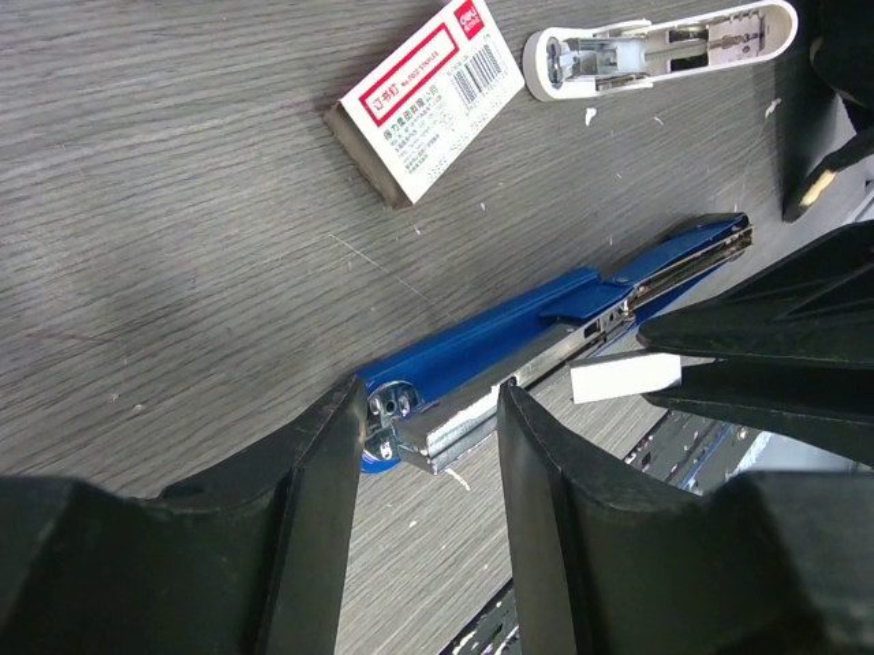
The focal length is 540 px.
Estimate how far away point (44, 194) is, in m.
0.121
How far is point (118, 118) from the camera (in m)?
0.128
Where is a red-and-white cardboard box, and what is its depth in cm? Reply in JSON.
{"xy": [407, 119], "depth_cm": 16.3}
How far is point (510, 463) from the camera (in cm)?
12.0
